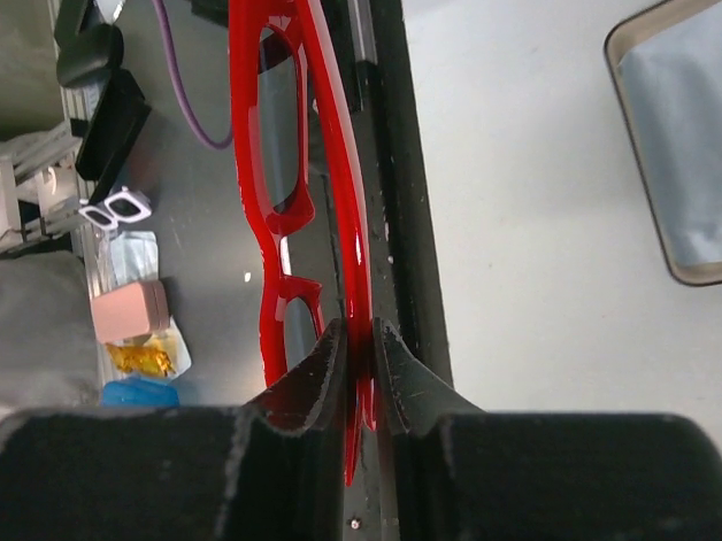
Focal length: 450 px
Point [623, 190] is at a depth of 281mm.
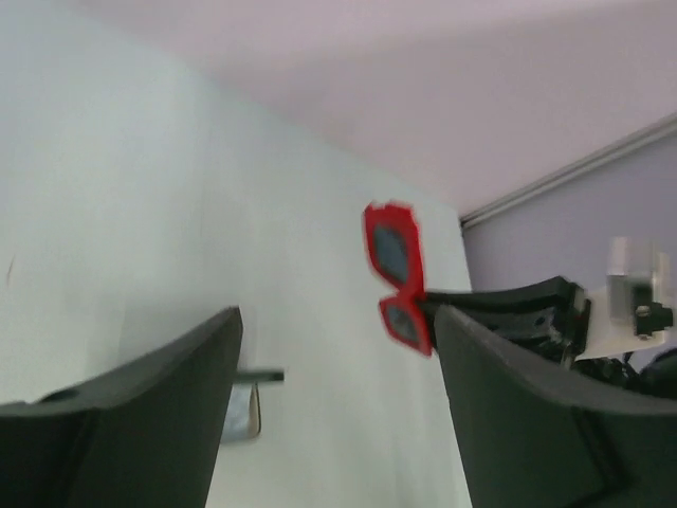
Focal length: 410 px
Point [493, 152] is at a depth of 876mm.
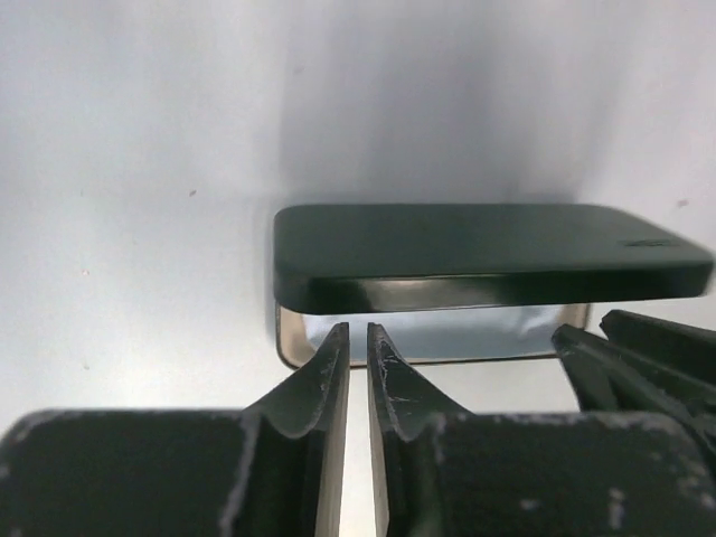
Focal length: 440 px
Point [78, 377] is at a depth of 208mm.
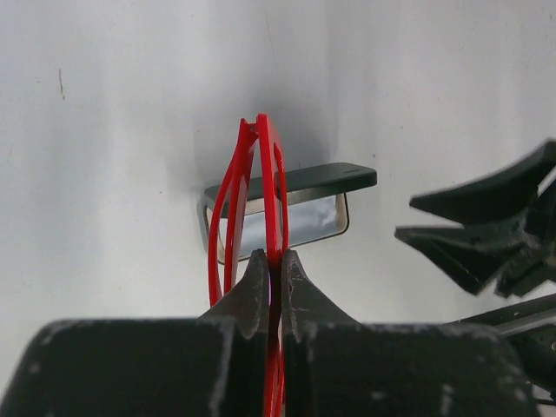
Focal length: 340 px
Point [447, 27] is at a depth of 449mm.
